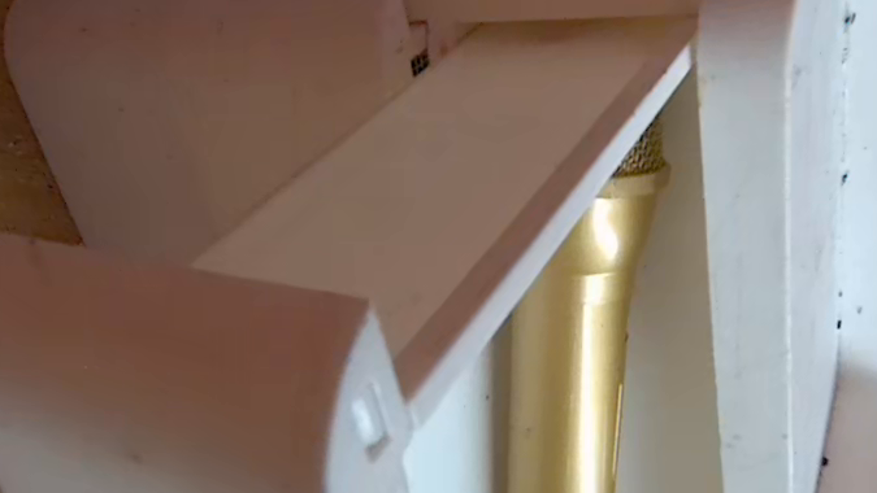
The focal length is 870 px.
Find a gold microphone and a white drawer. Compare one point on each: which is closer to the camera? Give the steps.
Gold microphone: at (572, 317), depth ≈ 24.5 cm
White drawer: at (226, 402), depth ≈ 10.3 cm
Compare the depths: 10.3 < 24.5
Answer: white drawer
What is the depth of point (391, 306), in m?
0.131
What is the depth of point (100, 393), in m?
0.112
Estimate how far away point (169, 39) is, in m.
0.252
